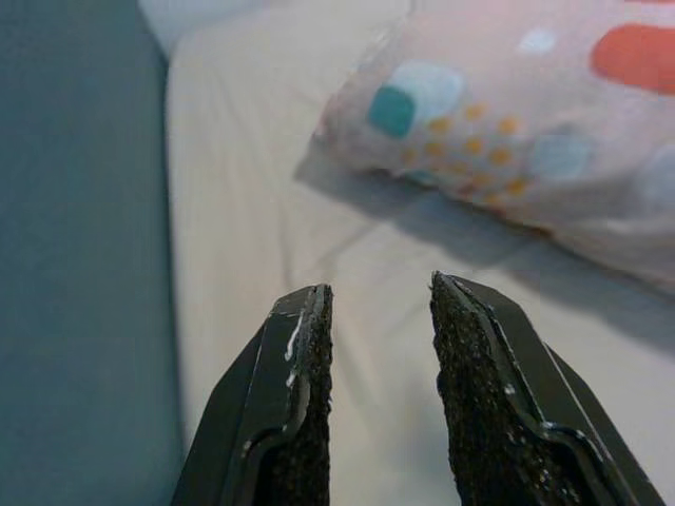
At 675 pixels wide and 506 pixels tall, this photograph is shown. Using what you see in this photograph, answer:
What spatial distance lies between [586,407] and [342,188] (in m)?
0.426

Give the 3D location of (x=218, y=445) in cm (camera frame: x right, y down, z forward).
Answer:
(-1.7, 2.7, 6.1)

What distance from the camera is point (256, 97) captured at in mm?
614

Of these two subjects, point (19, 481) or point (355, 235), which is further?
point (355, 235)

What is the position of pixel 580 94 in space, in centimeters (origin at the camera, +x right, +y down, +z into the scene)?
(15.8, -10.4, 27.9)

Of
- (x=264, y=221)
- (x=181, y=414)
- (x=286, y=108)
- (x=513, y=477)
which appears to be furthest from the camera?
(x=286, y=108)

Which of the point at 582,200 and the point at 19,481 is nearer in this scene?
the point at 19,481

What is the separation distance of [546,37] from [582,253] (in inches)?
6.37

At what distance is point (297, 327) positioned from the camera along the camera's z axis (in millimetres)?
78

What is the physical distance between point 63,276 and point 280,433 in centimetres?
29.4

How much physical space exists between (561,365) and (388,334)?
30.9 cm

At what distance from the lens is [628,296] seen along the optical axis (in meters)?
0.337

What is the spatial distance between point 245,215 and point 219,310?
118 millimetres

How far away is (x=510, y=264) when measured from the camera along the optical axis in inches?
14.93

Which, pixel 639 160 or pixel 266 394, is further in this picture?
pixel 639 160

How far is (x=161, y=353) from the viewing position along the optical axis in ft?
1.282

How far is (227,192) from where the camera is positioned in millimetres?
510

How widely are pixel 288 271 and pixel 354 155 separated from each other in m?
0.131

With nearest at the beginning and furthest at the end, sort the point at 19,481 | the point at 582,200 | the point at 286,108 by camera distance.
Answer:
the point at 19,481 → the point at 582,200 → the point at 286,108

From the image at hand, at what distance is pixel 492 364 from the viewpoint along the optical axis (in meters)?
0.069

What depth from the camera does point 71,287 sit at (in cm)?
29.7

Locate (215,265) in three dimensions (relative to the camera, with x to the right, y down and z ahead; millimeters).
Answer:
(-129, 12, 453)

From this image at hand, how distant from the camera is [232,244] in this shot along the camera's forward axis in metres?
0.464
